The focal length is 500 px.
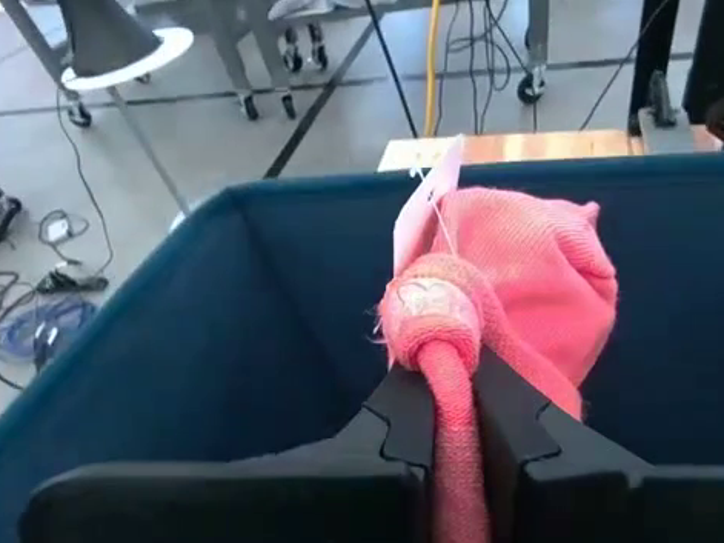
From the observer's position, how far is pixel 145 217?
7.496ft

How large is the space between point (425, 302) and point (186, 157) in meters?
2.74

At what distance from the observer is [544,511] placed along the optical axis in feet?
0.17

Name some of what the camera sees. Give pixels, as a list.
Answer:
- white tag [426, 189]

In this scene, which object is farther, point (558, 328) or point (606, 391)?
point (606, 391)

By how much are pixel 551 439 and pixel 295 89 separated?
9.990 feet

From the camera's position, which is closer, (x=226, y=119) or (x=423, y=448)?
(x=423, y=448)

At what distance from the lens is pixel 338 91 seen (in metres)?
2.75

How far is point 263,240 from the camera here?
0.25 meters

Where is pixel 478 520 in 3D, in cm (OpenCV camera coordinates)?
(1.7, 3.7, 7.2)

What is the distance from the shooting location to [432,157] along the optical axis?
2.112ft

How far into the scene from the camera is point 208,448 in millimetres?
218

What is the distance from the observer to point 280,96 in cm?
272.9

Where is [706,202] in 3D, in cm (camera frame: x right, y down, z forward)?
(12.5, -2.5, 17.0)

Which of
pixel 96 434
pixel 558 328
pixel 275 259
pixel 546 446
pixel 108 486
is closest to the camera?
pixel 108 486

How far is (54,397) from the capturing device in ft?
0.56

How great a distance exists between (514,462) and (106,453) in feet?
0.56

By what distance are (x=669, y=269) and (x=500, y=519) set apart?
16.1 centimetres
